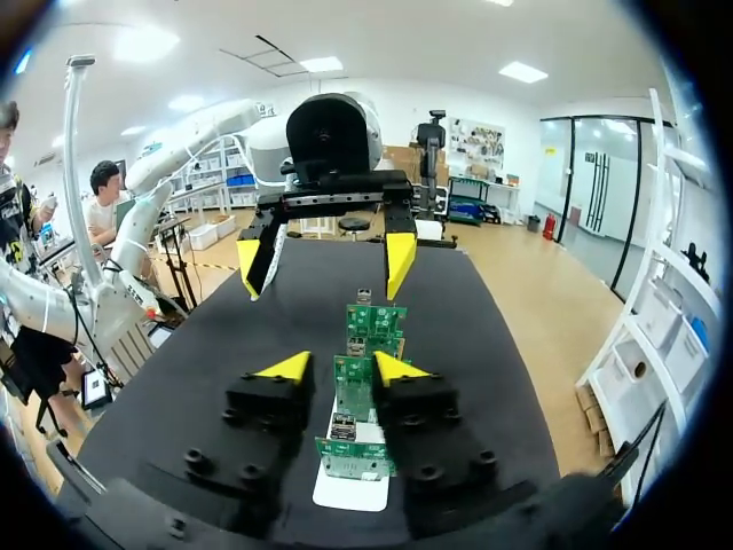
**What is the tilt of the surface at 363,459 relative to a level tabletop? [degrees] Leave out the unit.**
89

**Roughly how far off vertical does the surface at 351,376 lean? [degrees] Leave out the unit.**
2

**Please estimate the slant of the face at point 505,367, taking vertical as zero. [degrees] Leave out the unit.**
90

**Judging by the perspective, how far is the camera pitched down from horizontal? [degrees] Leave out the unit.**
29

